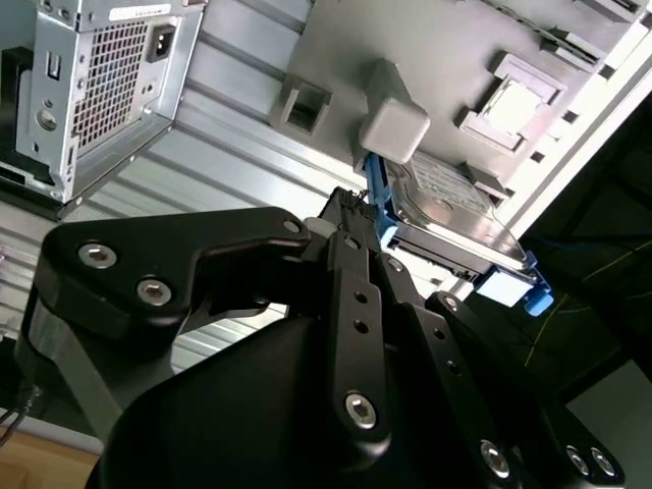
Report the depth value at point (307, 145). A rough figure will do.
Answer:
36 centimetres.
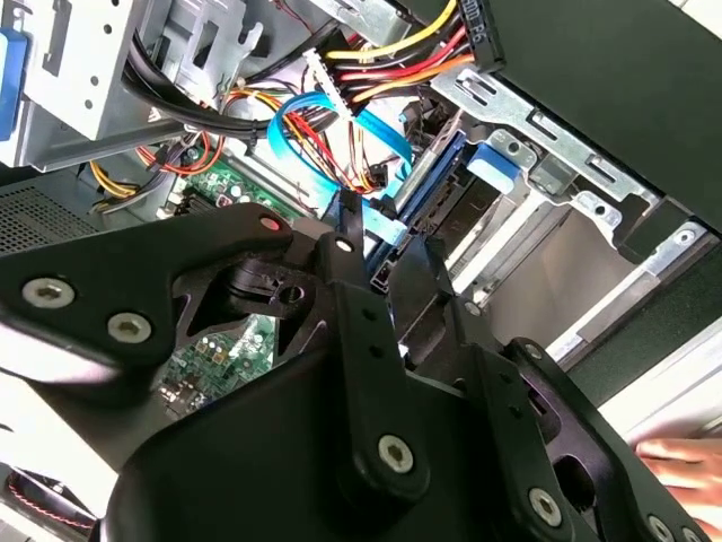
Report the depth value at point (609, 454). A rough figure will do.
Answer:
9 centimetres.
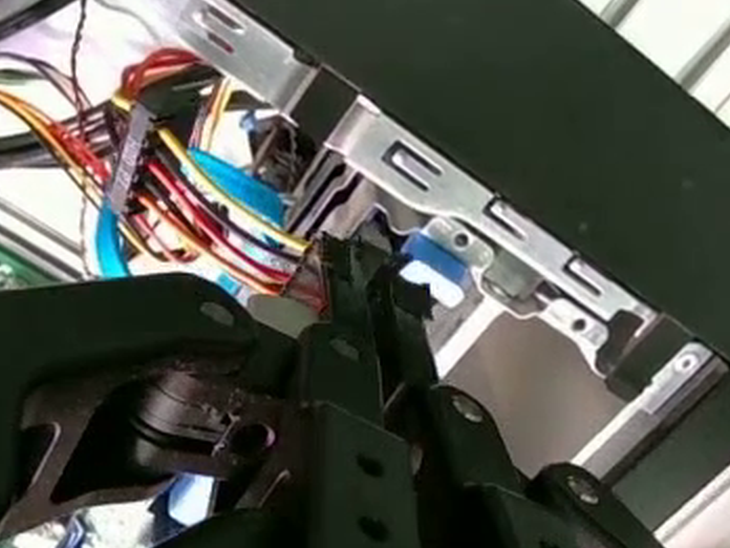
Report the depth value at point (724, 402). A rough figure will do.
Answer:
19 centimetres.
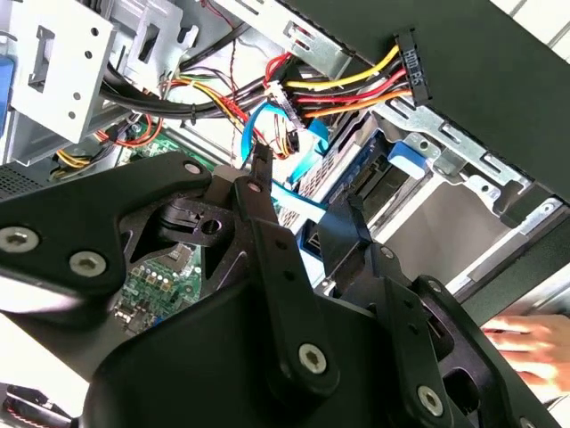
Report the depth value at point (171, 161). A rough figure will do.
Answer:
10 centimetres.
